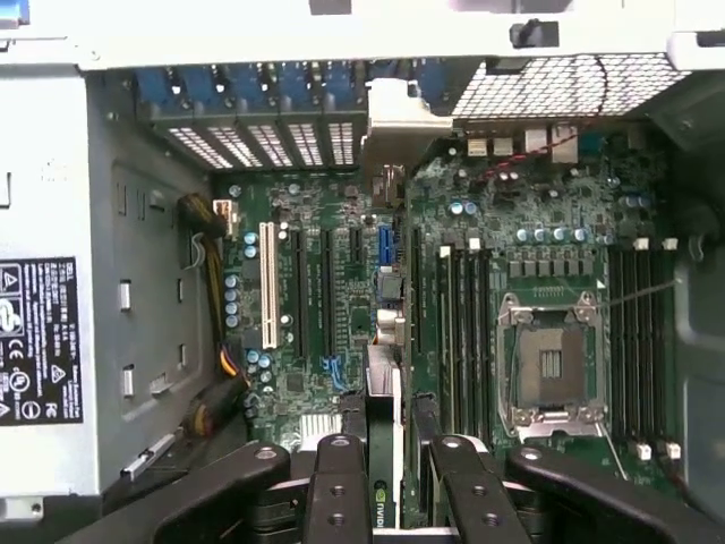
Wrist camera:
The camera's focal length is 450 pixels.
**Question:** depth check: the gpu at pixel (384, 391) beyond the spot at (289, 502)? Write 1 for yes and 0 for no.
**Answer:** 1

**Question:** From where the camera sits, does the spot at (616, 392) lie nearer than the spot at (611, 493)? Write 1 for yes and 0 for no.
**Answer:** 0

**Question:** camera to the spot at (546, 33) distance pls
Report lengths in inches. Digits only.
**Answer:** 6.7

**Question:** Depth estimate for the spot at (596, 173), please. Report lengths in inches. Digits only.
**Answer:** 12.6

